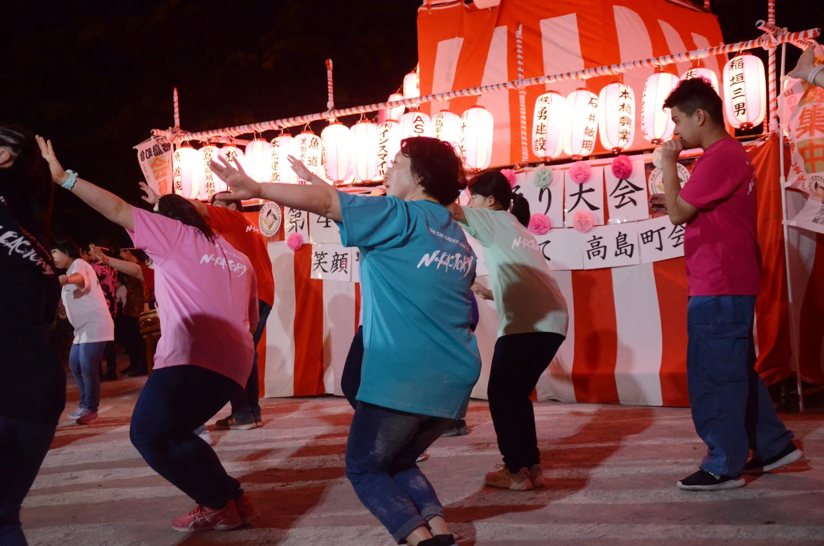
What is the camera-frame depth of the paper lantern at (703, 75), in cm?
640.6
